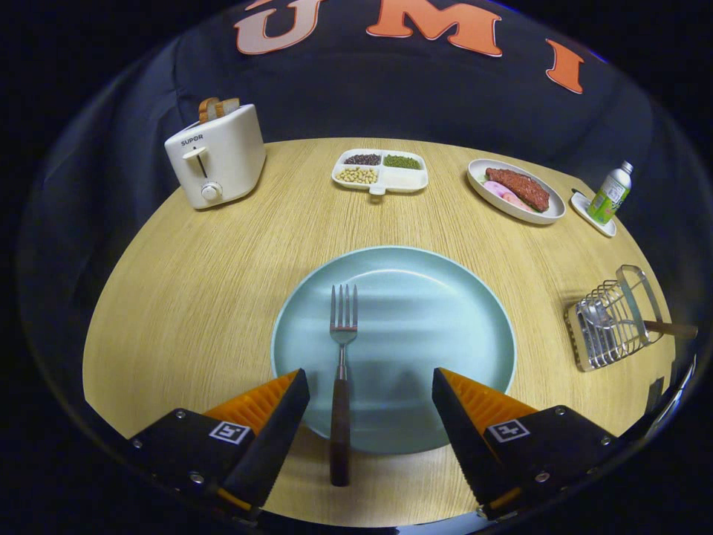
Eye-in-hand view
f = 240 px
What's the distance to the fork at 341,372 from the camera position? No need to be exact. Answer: 166 millimetres
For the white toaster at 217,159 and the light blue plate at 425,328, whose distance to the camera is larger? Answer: the white toaster
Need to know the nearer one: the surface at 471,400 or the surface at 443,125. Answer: the surface at 471,400
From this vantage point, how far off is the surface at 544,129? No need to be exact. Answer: 443 millimetres
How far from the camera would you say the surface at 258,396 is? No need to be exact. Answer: 104 millimetres
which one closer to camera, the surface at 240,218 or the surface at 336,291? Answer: the surface at 336,291
